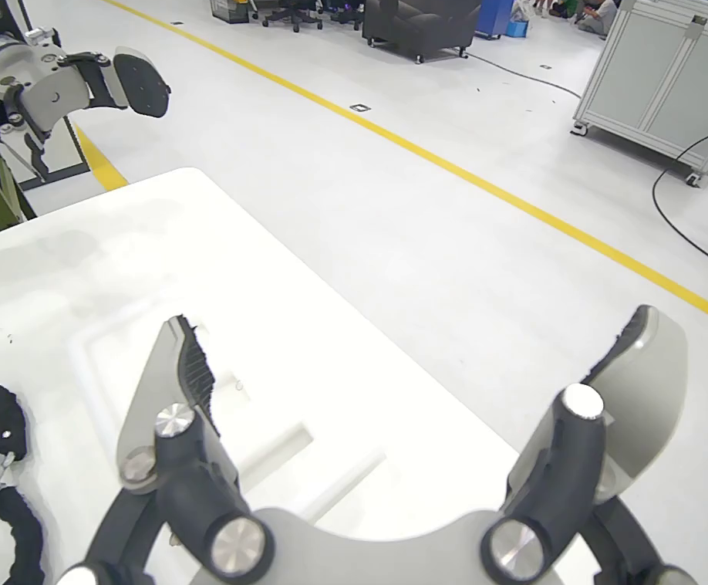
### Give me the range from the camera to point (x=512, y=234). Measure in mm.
Point (x=512, y=234) is at a depth of 1619 millimetres.

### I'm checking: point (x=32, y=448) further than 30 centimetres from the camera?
Yes

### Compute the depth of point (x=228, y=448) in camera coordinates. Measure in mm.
Point (x=228, y=448) appears at a camera distance of 347 millimetres.

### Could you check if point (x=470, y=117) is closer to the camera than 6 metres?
Yes

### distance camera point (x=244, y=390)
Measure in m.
Relative to the camera, point (x=244, y=390) sits at a depth of 0.387 metres.

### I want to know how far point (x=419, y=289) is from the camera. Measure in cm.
Point (x=419, y=289) has a depth from the camera of 134.9 centimetres.

